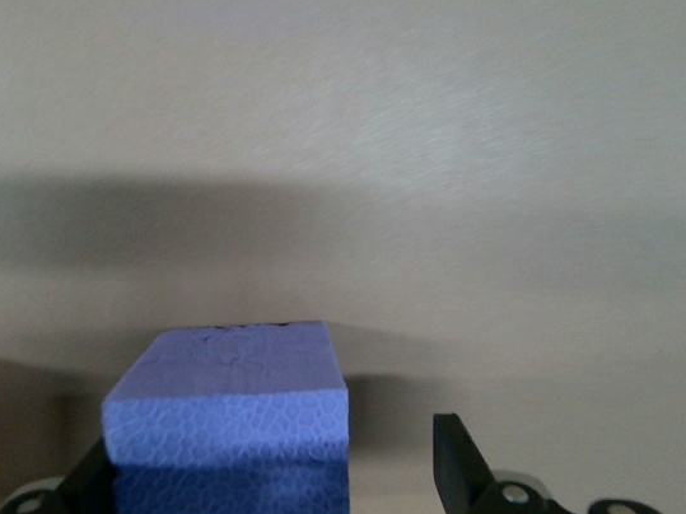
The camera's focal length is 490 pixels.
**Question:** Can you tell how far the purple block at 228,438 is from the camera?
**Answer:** 11.7 centimeters

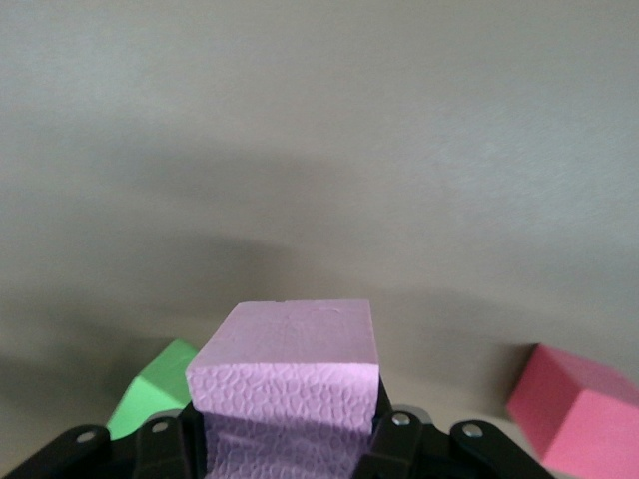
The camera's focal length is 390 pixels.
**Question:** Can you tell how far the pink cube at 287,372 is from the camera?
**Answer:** 11.5 centimeters

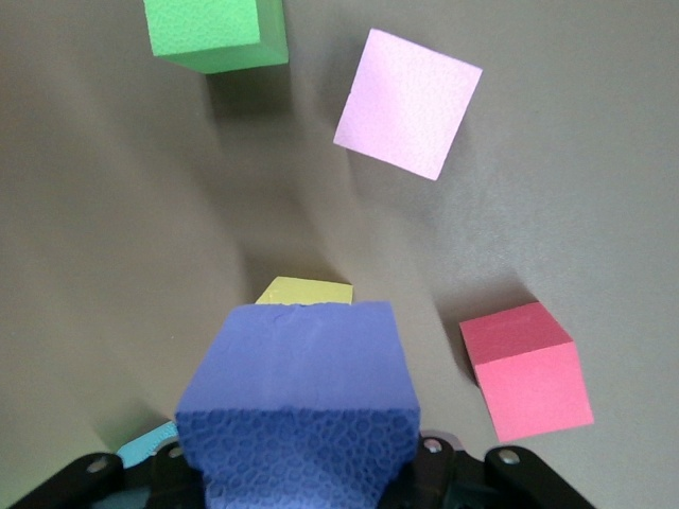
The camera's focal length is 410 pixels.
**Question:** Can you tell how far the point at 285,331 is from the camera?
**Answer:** 13.5 centimeters

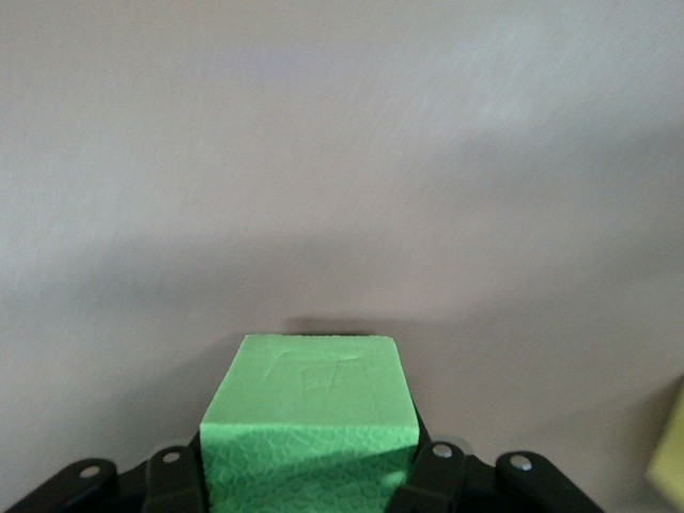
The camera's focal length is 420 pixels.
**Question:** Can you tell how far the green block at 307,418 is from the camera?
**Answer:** 11.5 centimeters

